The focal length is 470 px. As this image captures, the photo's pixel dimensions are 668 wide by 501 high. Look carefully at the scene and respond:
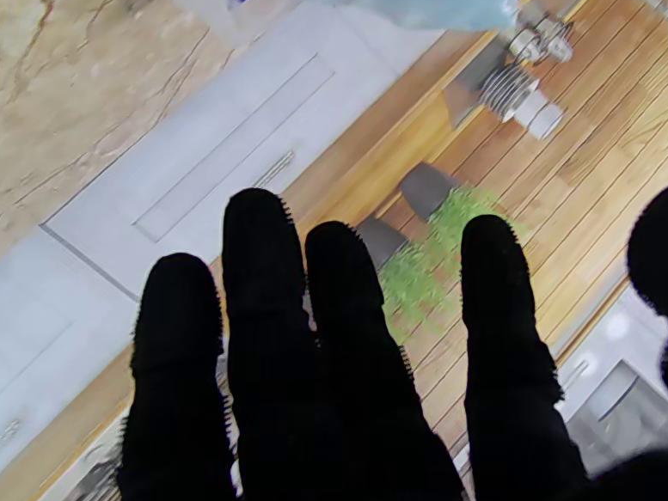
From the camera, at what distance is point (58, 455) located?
0.47 meters

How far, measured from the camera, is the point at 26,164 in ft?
1.14

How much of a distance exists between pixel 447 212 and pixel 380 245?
8.1 cm

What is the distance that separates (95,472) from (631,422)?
0.53 meters

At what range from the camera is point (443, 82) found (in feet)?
1.69

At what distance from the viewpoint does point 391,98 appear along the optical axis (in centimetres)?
50.9

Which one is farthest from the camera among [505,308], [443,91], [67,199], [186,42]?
[443,91]

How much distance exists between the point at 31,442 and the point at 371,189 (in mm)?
396

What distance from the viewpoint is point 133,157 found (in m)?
0.47

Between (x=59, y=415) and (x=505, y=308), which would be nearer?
(x=505, y=308)

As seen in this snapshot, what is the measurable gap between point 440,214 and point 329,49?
0.21 metres

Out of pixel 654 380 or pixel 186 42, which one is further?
pixel 654 380

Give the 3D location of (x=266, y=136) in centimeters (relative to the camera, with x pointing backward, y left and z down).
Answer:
(-49.6, 6.6, -11.8)

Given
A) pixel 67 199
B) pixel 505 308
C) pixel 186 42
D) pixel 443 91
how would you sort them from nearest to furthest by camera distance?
pixel 505 308
pixel 186 42
pixel 67 199
pixel 443 91

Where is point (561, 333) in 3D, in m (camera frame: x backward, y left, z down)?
(-0.484, -0.249, 0.091)

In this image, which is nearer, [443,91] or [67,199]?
[67,199]

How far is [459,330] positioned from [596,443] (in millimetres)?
182

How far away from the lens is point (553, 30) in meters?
0.52

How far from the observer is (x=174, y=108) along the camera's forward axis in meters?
0.45

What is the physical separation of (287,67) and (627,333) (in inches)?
17.79

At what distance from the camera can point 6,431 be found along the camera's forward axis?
1.517 feet

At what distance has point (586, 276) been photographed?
0.49 metres

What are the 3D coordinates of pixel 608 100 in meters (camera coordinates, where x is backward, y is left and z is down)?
(-0.512, -0.323, -0.177)
